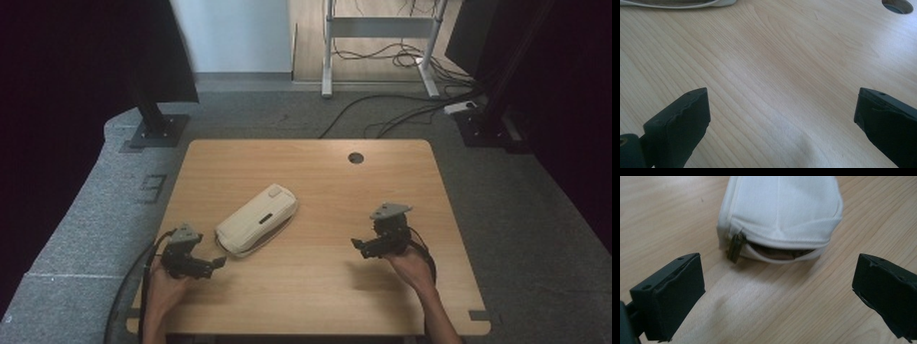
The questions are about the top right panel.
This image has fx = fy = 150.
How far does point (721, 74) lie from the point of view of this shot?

0.177m

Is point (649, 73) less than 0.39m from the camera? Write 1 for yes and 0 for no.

1

